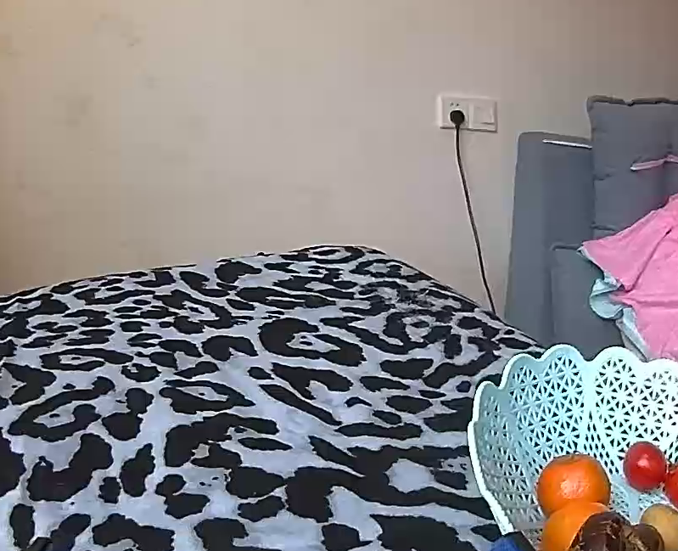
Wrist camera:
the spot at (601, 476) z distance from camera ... 8 inches
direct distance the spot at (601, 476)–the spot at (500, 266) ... 50 inches
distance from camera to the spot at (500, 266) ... 56 inches
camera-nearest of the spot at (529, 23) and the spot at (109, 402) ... the spot at (109, 402)
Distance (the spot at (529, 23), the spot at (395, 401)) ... 53 inches
